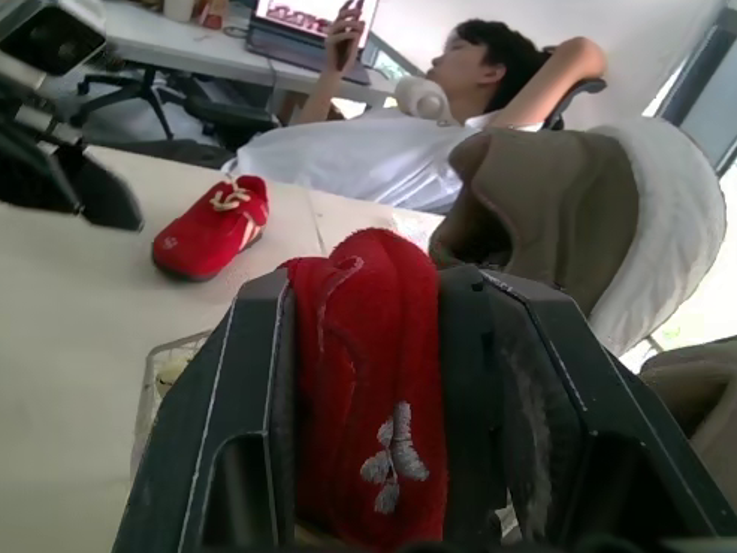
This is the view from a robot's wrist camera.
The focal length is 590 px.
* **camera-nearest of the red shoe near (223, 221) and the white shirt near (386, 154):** red shoe
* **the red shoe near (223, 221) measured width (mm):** 68
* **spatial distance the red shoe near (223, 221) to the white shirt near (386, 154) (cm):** 53.6
